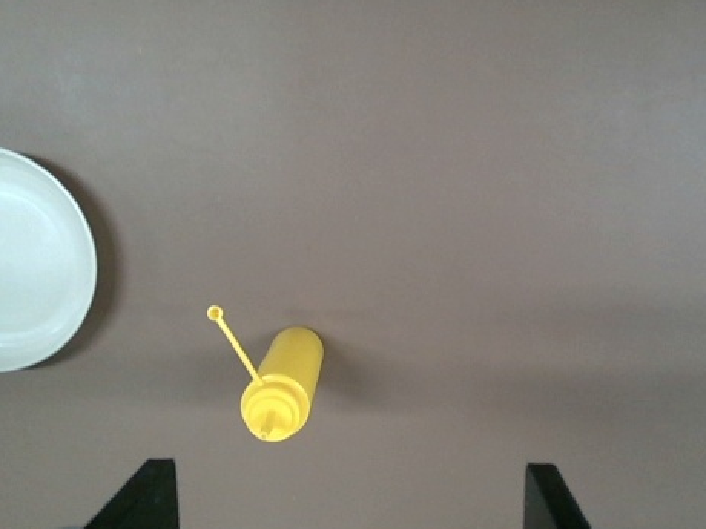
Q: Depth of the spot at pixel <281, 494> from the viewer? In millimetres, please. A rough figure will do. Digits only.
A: 575
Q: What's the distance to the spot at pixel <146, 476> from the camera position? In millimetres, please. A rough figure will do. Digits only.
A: 141
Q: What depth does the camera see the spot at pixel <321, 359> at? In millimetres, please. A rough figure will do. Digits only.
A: 522
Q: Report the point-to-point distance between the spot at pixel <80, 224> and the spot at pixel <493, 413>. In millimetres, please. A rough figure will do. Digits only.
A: 406
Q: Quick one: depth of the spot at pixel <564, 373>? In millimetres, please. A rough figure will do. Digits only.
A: 537
